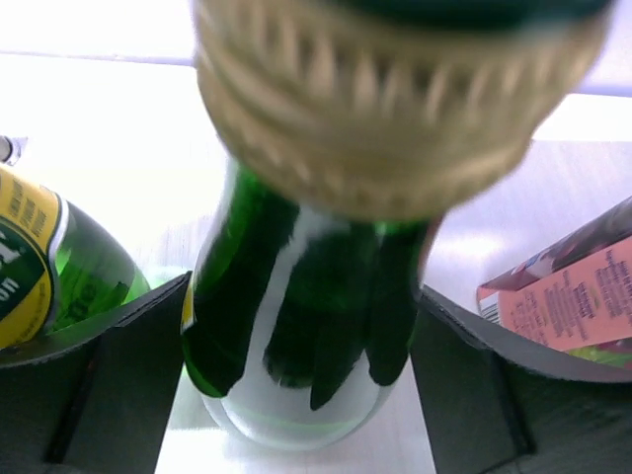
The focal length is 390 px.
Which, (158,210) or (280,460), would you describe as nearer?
(280,460)

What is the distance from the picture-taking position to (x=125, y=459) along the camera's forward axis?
9.6 centimetres

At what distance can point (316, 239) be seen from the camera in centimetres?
8.1

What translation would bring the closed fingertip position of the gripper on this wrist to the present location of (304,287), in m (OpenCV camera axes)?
(0.004, -0.007, -0.062)

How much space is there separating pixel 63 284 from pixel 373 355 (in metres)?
0.080

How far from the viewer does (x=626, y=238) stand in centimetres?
12.8

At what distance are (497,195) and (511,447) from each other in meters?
0.208

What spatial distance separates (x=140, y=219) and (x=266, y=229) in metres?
0.152

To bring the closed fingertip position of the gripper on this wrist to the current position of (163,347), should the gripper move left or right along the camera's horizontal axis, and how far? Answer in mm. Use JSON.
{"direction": "left", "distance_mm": 40}

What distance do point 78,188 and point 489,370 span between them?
22.2cm

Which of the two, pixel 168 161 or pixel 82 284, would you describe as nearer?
pixel 82 284

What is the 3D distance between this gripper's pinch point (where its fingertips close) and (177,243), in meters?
0.089

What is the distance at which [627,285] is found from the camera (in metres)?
0.124

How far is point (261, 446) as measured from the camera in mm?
169

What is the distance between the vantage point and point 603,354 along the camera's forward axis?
0.133 m

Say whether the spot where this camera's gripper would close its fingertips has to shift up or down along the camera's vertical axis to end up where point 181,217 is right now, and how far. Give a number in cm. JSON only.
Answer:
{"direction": "up", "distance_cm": 3.0}

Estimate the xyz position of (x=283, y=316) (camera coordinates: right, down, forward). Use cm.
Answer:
(-0.7, 1.8, 9.1)

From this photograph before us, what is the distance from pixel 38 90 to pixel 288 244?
268mm

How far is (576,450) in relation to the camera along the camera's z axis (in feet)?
0.184

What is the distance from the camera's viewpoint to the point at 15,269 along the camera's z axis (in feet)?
0.264

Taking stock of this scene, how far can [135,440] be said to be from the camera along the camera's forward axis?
10.1 centimetres

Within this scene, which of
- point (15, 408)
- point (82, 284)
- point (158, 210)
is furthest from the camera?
point (158, 210)

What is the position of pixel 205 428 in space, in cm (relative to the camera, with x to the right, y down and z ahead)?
(-4.8, 8.3, 16.9)

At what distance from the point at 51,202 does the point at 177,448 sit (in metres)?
0.119

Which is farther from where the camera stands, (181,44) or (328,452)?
(181,44)

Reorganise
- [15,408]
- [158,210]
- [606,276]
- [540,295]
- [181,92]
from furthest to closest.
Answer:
[181,92] → [158,210] → [540,295] → [606,276] → [15,408]

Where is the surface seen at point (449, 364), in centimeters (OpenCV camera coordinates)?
(3.5, 3.2, 9.9)
